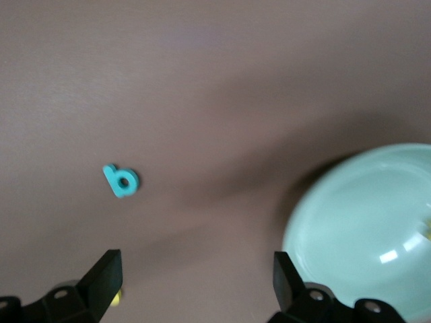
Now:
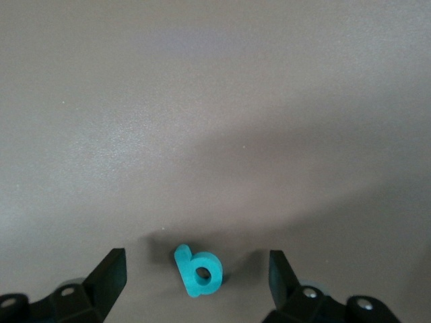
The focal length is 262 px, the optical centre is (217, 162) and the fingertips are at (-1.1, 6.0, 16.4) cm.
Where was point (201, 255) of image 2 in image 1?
[122, 169]
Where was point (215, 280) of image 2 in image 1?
[133, 186]
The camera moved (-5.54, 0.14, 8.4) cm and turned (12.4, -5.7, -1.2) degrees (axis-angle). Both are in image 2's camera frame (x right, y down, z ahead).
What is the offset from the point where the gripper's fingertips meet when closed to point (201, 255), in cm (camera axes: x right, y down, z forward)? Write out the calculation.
In image 1: (122, 169)
Lens distortion: small
Without the rotation = (122, 169) rotated by (-12.4, 5.7, 1.2) degrees = (148, 224)
Parallax in x = 148 - 201 = -53 px
Pixels from centre = 148 - 217 = -69 px
Depth = (focal length * move right - pixels from centre * move ahead) / parallax = (262 * (-5.54) - (-69) * 8.4) / (-53) = (-1451.48 - (-579.6)) / (-53) = -871.88 / (-53) = 16.5 cm
Right of the camera = (x - centre x) * depth / focal length = (201 - 217) * 16.5 / 262 = -1.0 cm
Down from the camera = (y - centre y) * depth / focal length = (255 - 162) * 16.5 / 262 = 5.9 cm
From the fingertips = (right, down, depth) - fingertips = (-1.0, 5.9, 16.5) - (-1.1, 6.0, 16.4) = (0.1, -0.1, 0.1) cm
Would the fingertips close on that exact spot? yes
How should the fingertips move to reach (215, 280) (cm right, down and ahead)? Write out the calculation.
In image 1: (133, 186)
Lens distortion: small
Without the rotation = (133, 186) rotated by (-12.4, 5.7, 1.2) degrees = (157, 242)
Parallax in x = 157 - 215 = -58 px
Pixels from centre = 157 - 217 = -60 px
Depth = (focal length * move right - pixels from centre * move ahead) / parallax = (262 * (-5.54) - (-60) * 8.4) / (-58) = (-1451.48 - (-504)) / (-58) = -947.48 / (-58) = 16.3 cm
Right of the camera = (x - centre x) * depth / focal length = (215 - 217) * 16.3 / 262 = -0.1 cm
Down from the camera = (y - centre y) * depth / focal length = (280 - 162) * 16.3 / 262 = 7.3 cm
From the fingertips = (right, down, depth) - fingertips = (-0.1, 7.3, 16.3) - (-1.1, 6.0, 16.4) = (1.0, 1.3, -0.1) cm
Would the fingertips close on that exact spot? maybe
